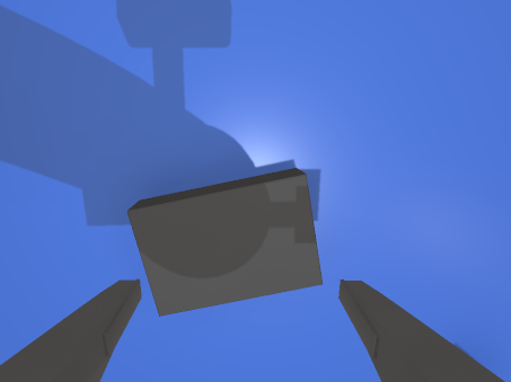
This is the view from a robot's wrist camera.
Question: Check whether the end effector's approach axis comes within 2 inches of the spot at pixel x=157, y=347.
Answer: no

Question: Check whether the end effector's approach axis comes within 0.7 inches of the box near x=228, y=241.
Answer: yes

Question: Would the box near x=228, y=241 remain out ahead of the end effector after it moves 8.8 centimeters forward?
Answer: no

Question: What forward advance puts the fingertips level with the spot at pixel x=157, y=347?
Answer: about 6.3 centimeters

